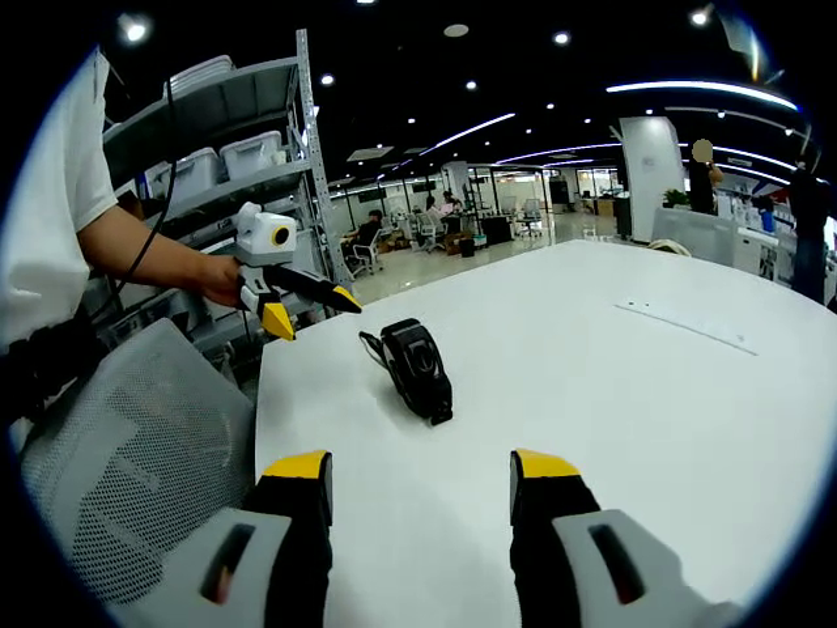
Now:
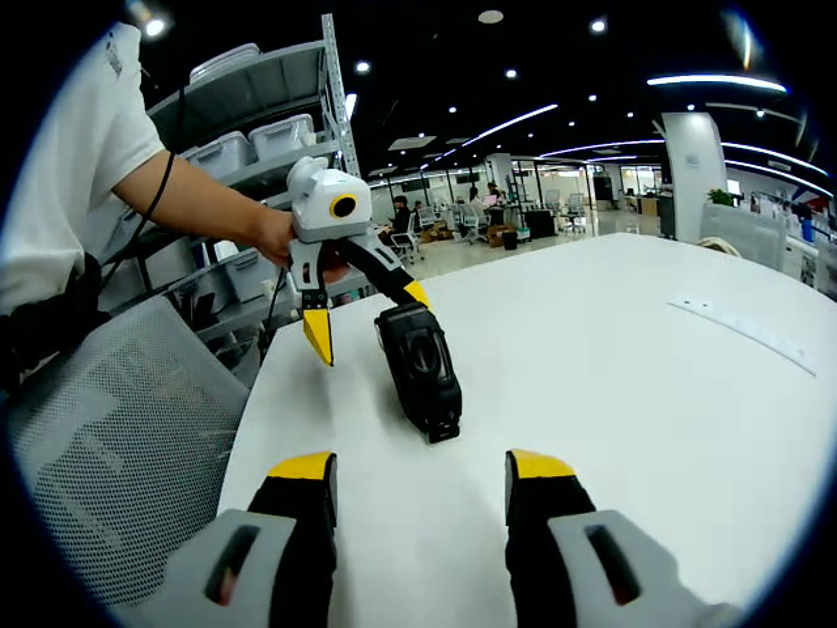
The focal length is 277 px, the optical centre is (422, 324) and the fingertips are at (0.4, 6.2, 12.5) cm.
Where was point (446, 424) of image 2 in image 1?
[443, 409]
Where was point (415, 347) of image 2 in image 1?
[417, 353]
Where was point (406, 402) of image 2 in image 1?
[409, 396]
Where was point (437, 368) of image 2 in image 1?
[433, 368]
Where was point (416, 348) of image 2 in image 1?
[418, 354]
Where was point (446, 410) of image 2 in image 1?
[442, 399]
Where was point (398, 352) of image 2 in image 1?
[403, 358]
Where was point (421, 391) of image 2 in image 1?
[423, 386]
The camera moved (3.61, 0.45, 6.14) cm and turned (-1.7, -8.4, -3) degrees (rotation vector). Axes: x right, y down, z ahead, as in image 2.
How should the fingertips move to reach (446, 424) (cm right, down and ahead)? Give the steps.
In image 1: (443, 409)
Lens distortion: small
Without the rotation = (443, 409) rotated by (1.7, 8.4, 3) degrees = (480, 404)
Parallax in x = 480 − 446 = 34 px
Pixels from centre = 480 − 422 = 58 px
Depth = (focal length × move right − pixels from centre × move ahead) ÷ parallax = (277 × 3.61 − 58 × 6.14) ÷ 34 = (999.97 − 356.12) ÷ 34 = 643.85 ÷ 34 = 18.9 cm
Right of the camera ≈ 1.7 cm
Down from the camera ≈ 7.1 cm
Offset = (right, down, depth) − fingertips = (1.7, 7.1, 18.9) − (0.4, 6.2, 12.5) = (1.3, 0.9, 6.4) cm
Would closing now pinch that exact spot? no
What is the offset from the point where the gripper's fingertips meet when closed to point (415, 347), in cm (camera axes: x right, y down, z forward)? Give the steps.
In image 1: (417, 353)
Lens distortion: small
Without the rotation = (417, 353) rotated by (1.7, 8.4, 3) degrees = (456, 346)
Parallax in x = 456 − 415 = 41 px
Pixels from centre = 456 − 422 = 34 px
Depth = (focal length × move right − pixels from centre × move ahead) ÷ parallax = (277 × 3.61 − 34 × 6.14) ÷ 41 = (999.97 − 208.76) ÷ 41 = 791.21 ÷ 41 = 19.3 cm
Right of the camera = (x − centre x) × depth ÷ focal length = (415 − 422) × 19.3 ÷ 277 = -0.5 cm
Down from the camera = (y − centre y) × depth ÷ focal length = (347 − 324) × 19.3 ÷ 277 = 1.6 cm
Offset = (right, down, depth) − fingertips = (-0.5, 1.6, 19.3) − (0.4, 6.2, 12.5) = (-0.9, -4.6, 6.8) cm
Would closing now pinch that exact spot? no
